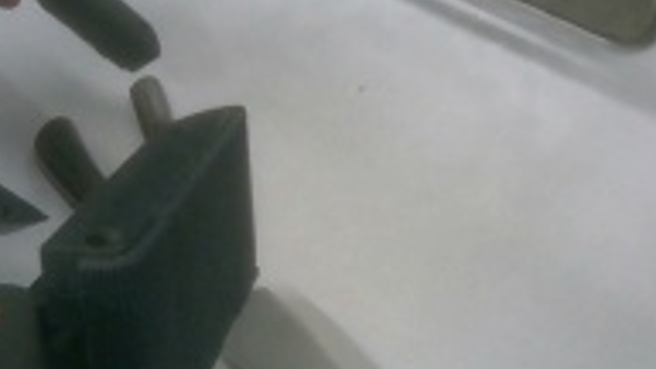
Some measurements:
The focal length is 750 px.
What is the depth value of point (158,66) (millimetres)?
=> 325
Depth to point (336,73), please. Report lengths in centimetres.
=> 29.5
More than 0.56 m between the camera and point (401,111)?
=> no
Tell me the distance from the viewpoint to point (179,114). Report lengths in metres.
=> 0.306
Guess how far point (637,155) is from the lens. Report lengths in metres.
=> 0.234
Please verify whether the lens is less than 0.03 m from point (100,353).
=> no
